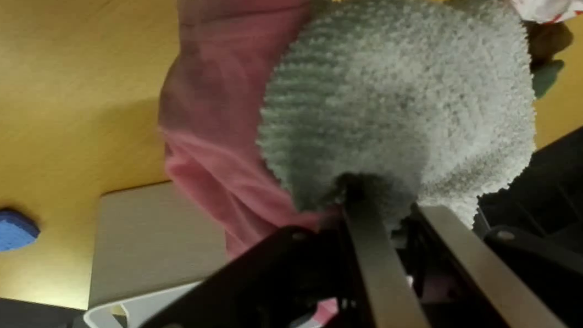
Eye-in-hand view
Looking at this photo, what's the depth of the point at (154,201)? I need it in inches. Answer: 20.8 in
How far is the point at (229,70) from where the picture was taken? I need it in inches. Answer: 5.8 in
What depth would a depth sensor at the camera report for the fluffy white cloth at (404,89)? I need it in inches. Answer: 4.9 in
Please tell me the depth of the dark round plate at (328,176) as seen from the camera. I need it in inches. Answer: not found
